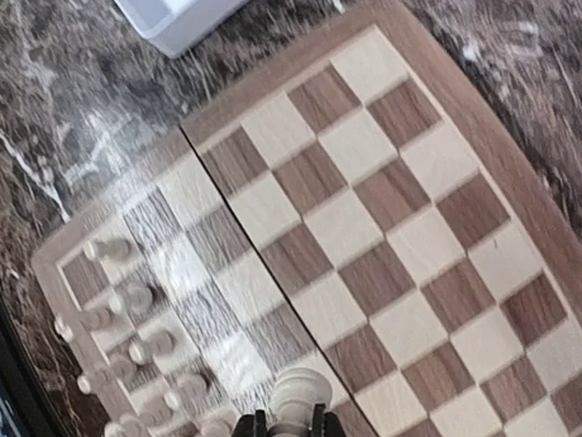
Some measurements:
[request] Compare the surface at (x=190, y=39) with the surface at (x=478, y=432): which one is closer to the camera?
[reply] surface at (x=478, y=432)
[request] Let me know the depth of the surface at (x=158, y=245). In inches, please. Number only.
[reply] 9.3
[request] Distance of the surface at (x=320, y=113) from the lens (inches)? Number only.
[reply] 8.7
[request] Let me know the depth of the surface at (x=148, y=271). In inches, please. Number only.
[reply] 9.4
